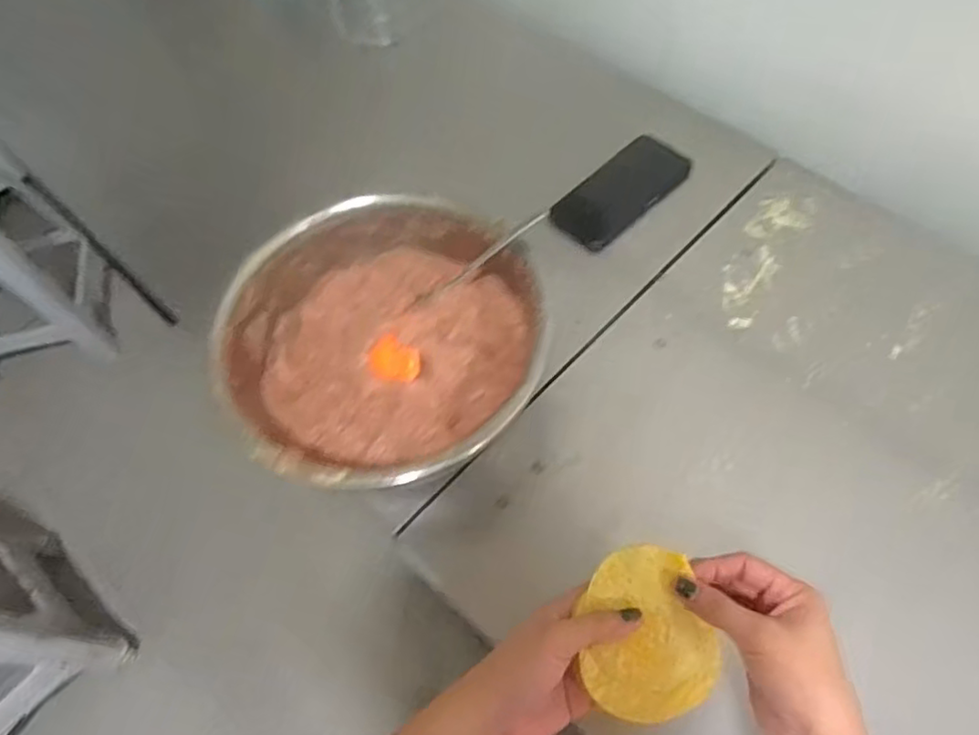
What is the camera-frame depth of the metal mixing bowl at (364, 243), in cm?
60.0
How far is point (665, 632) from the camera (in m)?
0.391
